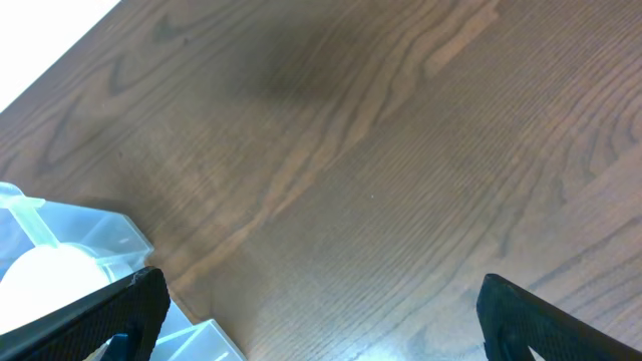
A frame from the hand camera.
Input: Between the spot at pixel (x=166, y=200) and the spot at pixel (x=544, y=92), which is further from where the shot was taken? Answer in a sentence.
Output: It would be the spot at pixel (x=166, y=200).
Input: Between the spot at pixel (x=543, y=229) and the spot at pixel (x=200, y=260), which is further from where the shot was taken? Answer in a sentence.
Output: It would be the spot at pixel (x=200, y=260).
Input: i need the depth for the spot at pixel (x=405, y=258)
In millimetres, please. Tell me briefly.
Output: 325 mm from the camera.
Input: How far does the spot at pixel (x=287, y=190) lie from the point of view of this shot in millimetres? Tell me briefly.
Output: 353 mm, roughly.
